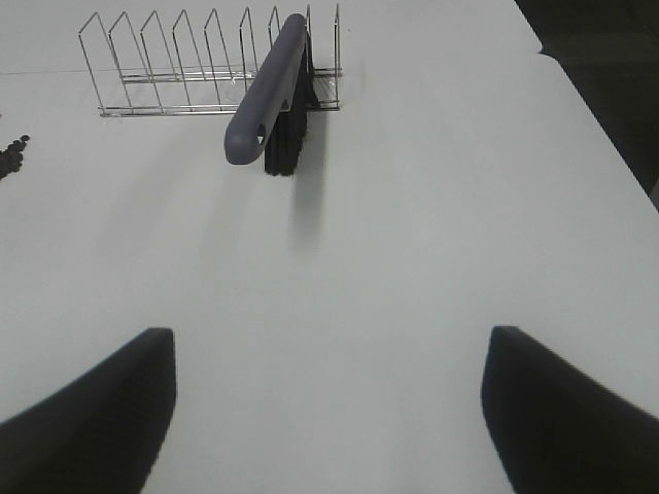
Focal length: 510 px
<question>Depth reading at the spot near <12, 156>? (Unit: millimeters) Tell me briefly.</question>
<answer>587 mm, roughly.</answer>
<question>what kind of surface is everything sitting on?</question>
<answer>a glossy white tabletop or counter</answer>
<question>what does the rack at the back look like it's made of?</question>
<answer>it looks like it's made of thin metal wire.</answer>
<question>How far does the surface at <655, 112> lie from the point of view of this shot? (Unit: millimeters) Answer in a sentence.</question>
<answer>The depth is 2024 mm.</answer>
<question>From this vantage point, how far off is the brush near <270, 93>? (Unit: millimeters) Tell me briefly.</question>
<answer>Depth: 451 mm.</answer>
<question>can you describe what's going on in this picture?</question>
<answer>a dark grey brush with black bristles is standing by a wire rack on a mostly empty, shiny white surface. there's a small dark clumpy thing at the left edge, and two dark, blurry gripper fingers poke in from the bottom corners.</answer>
